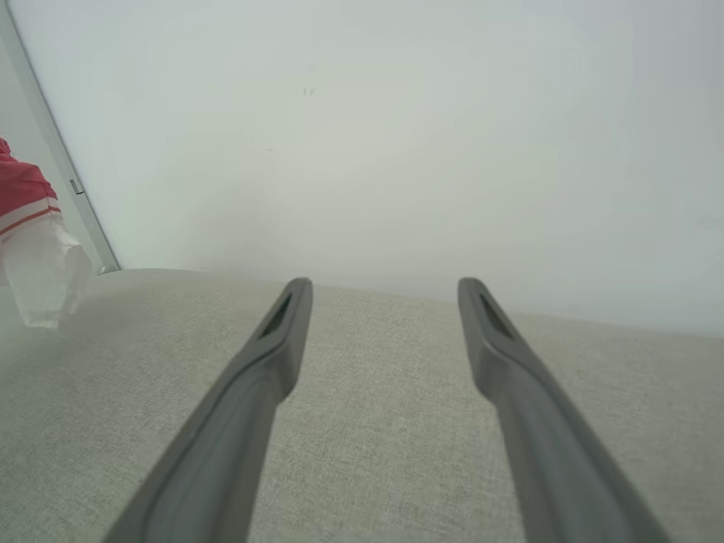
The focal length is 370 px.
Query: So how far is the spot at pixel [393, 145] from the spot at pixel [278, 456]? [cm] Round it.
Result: 45 cm
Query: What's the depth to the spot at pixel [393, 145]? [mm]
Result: 558 mm
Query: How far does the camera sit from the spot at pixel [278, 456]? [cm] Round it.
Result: 27 cm
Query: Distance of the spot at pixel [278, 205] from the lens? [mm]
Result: 691 mm
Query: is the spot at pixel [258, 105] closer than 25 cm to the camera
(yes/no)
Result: No
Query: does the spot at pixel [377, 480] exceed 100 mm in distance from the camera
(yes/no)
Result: Yes
